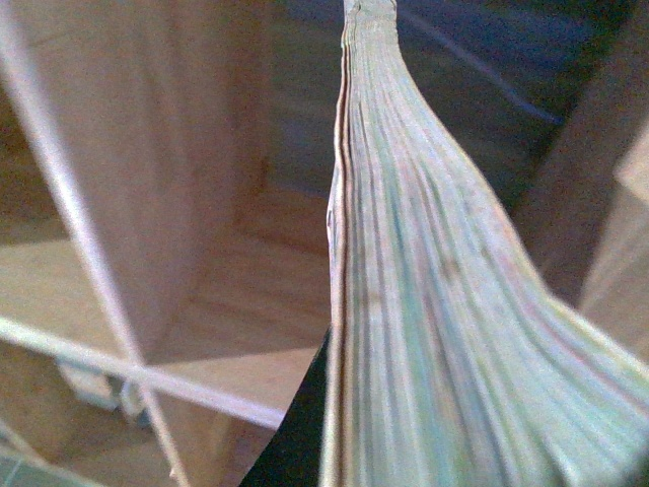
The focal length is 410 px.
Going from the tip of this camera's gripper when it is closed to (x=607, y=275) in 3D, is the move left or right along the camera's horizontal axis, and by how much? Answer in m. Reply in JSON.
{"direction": "right", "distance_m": 0.184}

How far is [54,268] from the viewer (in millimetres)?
409

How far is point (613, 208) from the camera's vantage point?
283mm

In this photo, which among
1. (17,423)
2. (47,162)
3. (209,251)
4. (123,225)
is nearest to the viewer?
(47,162)

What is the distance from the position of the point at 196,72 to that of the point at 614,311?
0.34m

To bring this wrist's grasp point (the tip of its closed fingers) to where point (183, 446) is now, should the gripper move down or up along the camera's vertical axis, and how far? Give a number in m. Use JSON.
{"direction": "down", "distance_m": 0.235}

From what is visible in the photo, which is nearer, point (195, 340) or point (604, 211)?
point (604, 211)

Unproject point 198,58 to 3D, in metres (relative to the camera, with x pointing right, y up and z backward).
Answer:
(-0.096, 0.144, -0.305)

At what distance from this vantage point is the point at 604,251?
0.28 meters

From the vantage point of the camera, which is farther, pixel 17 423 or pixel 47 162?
pixel 17 423

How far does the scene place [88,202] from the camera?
0.23 m

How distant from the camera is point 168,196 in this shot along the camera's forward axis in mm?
316

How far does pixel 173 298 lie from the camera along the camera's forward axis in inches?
14.66

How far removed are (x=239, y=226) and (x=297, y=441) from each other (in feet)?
1.44

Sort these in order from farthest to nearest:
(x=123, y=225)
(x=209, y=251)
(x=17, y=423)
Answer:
(x=17, y=423), (x=209, y=251), (x=123, y=225)

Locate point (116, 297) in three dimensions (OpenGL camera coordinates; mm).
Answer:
(-148, -35, -286)

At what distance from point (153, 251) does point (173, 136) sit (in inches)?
3.54

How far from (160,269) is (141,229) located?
52 millimetres

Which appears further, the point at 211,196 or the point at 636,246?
the point at 211,196

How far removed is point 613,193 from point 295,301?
28.7 centimetres

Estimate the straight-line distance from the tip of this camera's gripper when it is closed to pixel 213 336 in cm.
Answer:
30.3

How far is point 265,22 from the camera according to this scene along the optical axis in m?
0.42

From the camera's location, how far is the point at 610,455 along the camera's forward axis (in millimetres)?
46

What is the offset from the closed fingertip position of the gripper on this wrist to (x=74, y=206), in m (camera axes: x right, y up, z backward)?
(-0.150, 0.046, -0.128)

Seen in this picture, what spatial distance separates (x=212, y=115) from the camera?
13.94 inches

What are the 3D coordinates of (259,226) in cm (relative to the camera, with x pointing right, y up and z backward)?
(-7.9, 2.6, -49.1)

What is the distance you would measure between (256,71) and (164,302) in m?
0.26
